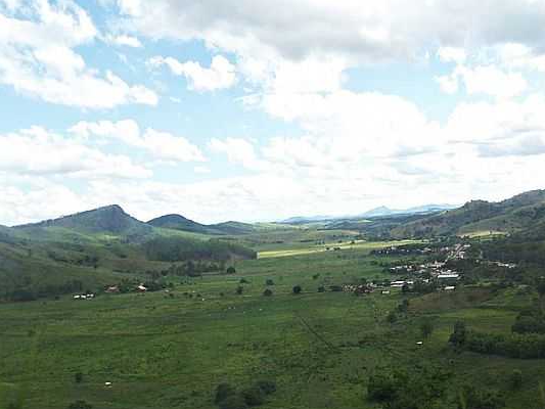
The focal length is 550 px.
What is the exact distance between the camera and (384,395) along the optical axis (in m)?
66.8

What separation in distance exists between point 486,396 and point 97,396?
55.2m

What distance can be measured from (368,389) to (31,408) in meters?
42.4

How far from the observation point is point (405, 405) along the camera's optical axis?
46.3m

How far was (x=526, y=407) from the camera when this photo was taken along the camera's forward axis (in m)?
65.3

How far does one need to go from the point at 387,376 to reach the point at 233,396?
22.1 metres

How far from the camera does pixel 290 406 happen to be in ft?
239

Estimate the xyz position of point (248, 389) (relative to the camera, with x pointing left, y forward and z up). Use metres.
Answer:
(3.17, 77.80, -25.93)

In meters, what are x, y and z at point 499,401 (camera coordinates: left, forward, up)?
(-23.76, 55.49, -20.63)

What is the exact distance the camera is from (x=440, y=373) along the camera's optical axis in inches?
2457

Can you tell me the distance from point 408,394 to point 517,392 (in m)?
30.8

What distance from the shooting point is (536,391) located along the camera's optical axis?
230 feet

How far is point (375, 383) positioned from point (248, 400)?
17258 mm

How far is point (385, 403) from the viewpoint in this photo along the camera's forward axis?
60683 millimetres

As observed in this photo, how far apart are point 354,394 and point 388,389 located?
1165cm

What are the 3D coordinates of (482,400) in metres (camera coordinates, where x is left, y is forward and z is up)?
(-21.41, 54.30, -20.02)

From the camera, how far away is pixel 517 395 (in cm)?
7022

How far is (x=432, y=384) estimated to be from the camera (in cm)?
5357
